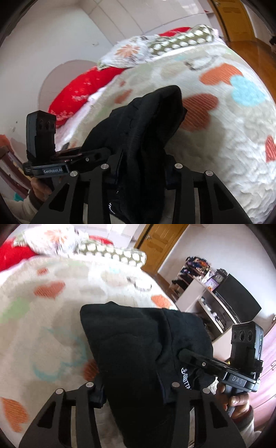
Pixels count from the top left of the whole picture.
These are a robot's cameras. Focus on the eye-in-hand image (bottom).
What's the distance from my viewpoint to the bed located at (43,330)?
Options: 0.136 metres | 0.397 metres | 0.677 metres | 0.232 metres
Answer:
0.136 metres
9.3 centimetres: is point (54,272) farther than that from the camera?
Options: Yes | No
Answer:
Yes
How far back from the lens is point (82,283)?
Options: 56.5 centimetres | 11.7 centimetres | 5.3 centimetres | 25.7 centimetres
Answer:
25.7 centimetres
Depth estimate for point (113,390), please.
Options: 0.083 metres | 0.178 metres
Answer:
0.083 metres
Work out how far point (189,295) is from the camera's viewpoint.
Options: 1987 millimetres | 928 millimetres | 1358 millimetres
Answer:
1358 millimetres
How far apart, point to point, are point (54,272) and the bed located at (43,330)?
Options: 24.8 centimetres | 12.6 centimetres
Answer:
24.8 centimetres
